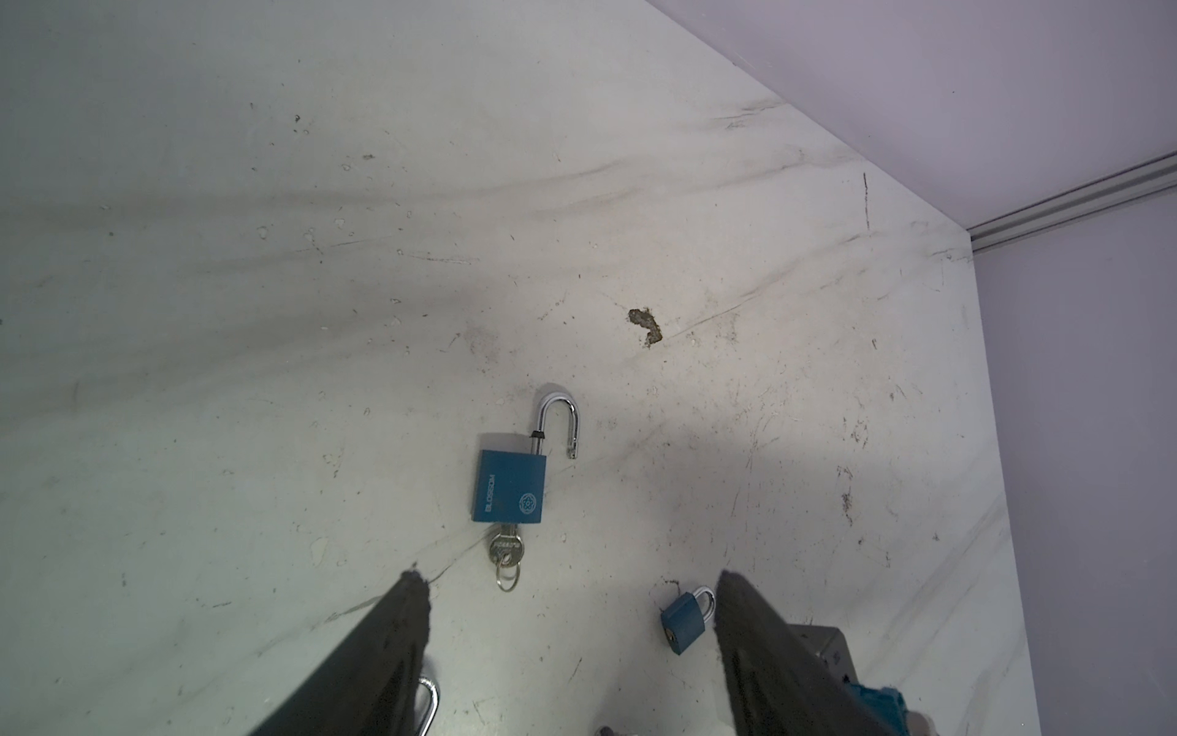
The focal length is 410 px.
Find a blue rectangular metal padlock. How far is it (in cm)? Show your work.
Pixel: (509, 497)
Opposite edges: (477, 485), (543, 491)
Apparent size = sqrt((543 - 477)^2 + (491 - 485)^2) = 66 px
True size ≈ 3.6 cm
Distance from the camera = focal length * true size / apparent size = 410 * 3.6 / 66 = 22.4 cm
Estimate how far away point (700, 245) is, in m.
0.341
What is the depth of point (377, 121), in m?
0.235
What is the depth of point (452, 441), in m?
0.225
